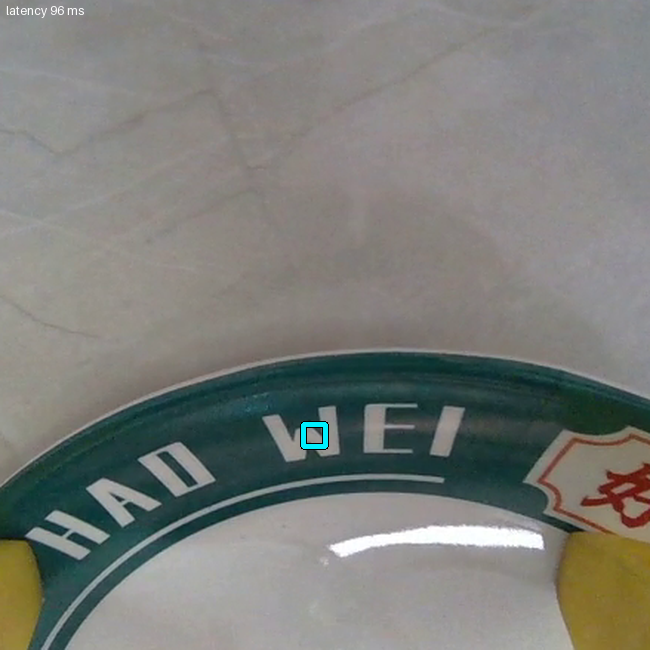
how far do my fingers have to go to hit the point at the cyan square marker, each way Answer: Right by 0.3 cm, up by 2.3 cm, forward by 0.3 cm.
